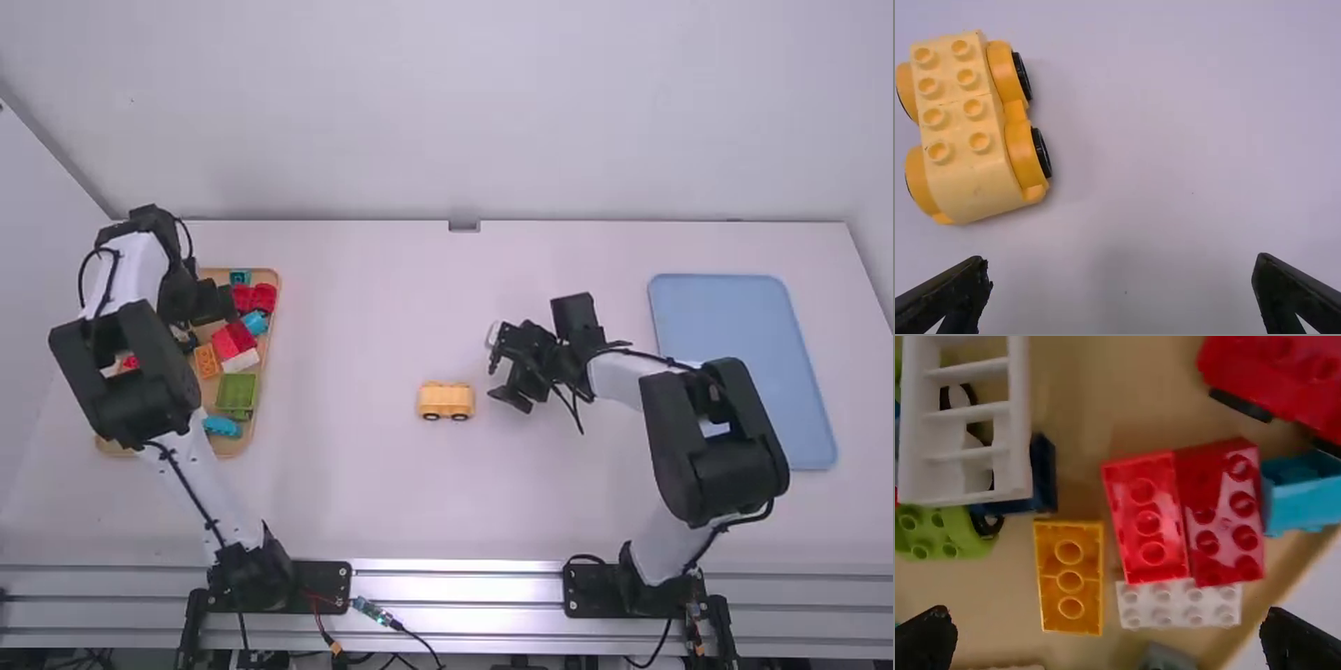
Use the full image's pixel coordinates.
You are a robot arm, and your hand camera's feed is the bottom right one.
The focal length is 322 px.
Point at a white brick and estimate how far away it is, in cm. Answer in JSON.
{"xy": [1178, 604], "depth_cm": 17.2}
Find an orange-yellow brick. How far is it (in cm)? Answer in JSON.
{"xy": [1069, 579], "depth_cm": 16.1}
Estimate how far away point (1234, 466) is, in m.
0.13
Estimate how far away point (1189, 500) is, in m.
0.14
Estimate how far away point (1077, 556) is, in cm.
15.4
